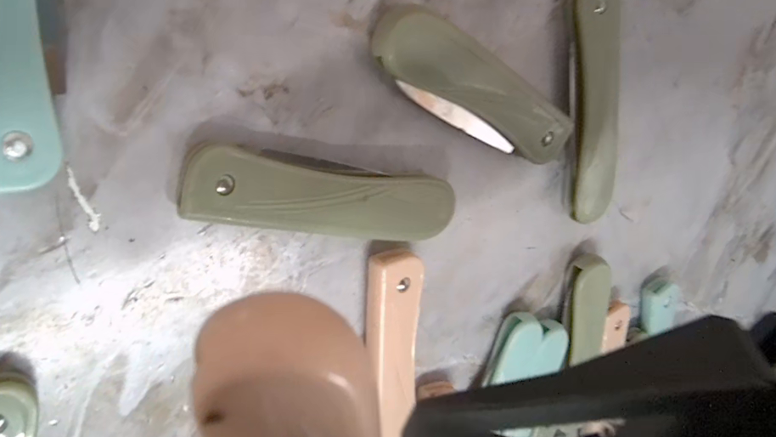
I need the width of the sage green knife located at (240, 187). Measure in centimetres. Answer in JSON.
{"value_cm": 2.1}
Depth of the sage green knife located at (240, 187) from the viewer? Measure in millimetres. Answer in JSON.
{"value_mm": 163}
